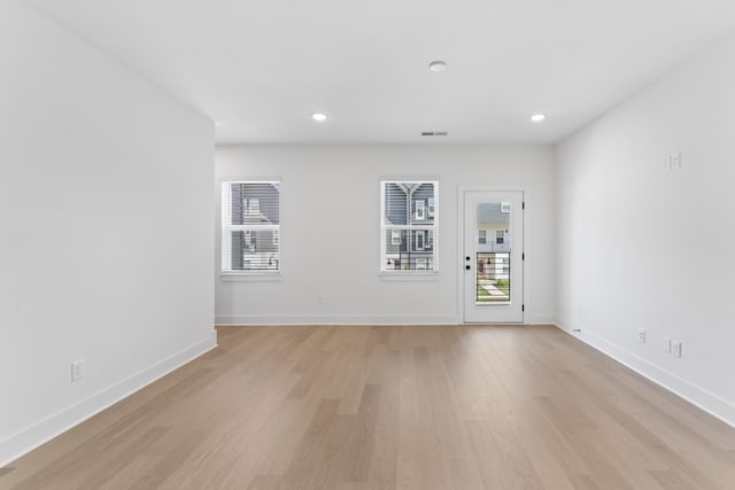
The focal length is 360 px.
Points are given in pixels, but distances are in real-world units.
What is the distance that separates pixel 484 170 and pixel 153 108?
431cm

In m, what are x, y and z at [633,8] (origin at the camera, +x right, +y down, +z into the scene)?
(1.64, -1.46, 2.24)

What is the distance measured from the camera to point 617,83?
10.8ft

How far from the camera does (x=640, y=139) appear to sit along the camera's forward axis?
3484mm

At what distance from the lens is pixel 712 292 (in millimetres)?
2672

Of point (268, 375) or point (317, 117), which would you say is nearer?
point (268, 375)

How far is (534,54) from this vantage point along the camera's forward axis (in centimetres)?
280

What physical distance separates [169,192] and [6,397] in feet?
6.76

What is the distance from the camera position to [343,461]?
2.04 meters

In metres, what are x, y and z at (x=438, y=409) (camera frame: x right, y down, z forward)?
(0.52, 1.21, 2.68)

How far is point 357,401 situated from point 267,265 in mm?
3226

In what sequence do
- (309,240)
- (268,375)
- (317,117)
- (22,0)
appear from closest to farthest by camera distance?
(22,0)
(268,375)
(317,117)
(309,240)

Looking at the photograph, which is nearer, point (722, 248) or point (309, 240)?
point (722, 248)

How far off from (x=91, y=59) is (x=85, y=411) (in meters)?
2.55

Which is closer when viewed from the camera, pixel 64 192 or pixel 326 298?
pixel 64 192

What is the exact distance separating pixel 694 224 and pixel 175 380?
455cm

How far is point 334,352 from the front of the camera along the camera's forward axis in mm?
4094

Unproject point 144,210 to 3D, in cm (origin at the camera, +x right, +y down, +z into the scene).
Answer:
(-199, -31, 324)

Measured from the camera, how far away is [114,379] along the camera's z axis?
2.87 metres

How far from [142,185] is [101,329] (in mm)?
1259

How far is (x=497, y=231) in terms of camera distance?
18.1ft

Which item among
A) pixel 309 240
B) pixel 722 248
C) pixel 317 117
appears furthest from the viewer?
pixel 309 240

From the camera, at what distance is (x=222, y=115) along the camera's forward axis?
13.6ft
